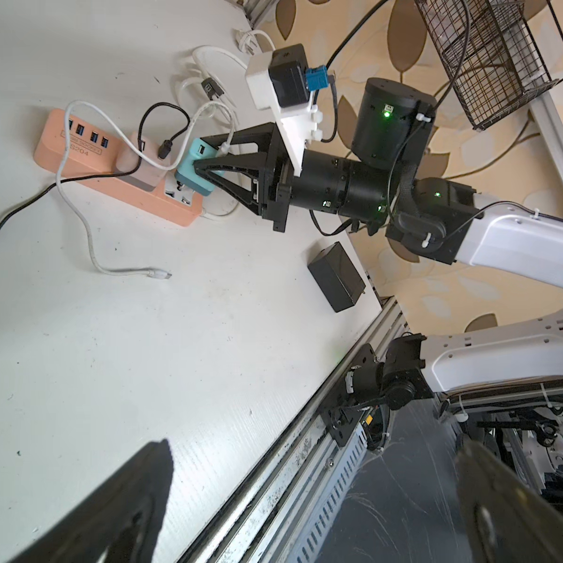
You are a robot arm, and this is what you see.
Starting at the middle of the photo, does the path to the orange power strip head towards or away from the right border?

away from

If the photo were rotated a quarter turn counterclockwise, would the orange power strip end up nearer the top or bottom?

bottom

